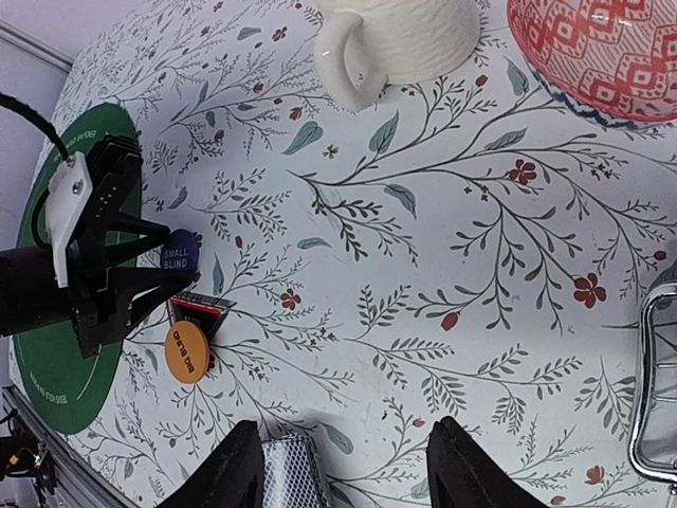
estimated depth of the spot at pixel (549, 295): 6.6 inches
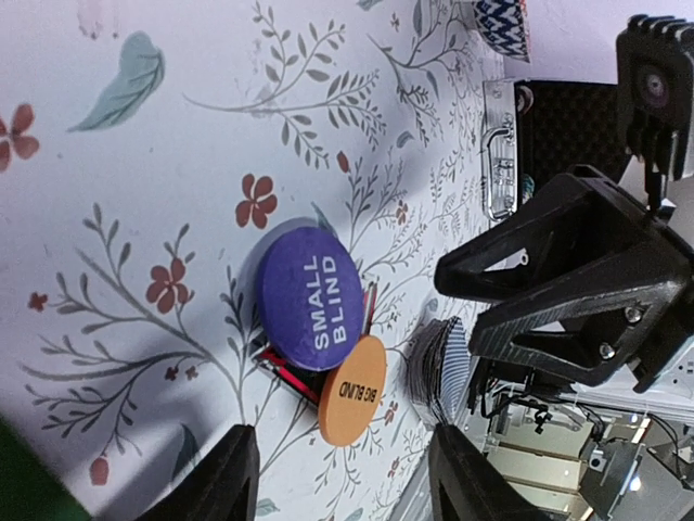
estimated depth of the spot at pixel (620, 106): 4.1 inches
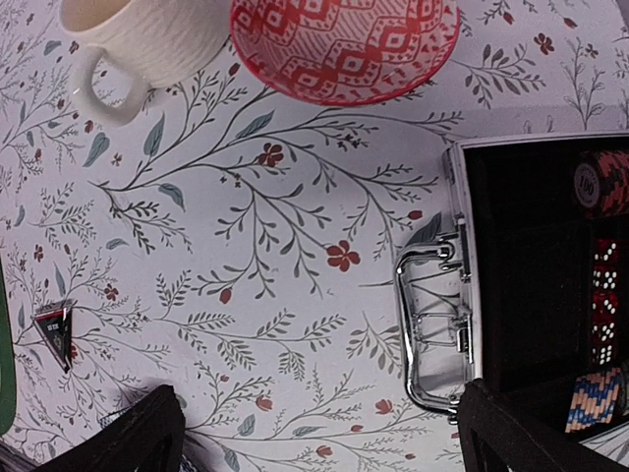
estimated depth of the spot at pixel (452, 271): 7.4 inches
